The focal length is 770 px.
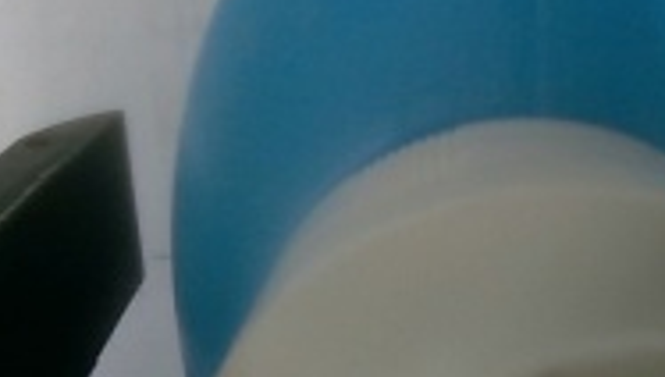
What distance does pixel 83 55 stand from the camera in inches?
8.76

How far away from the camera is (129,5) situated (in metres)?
0.216

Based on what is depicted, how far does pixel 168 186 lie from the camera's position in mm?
232

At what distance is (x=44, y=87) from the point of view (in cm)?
22.7

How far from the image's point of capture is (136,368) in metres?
0.254

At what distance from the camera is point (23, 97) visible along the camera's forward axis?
22.9 cm

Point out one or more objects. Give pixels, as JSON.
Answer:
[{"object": "bottle", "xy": [520, 108]}]

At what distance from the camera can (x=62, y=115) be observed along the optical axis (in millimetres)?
229
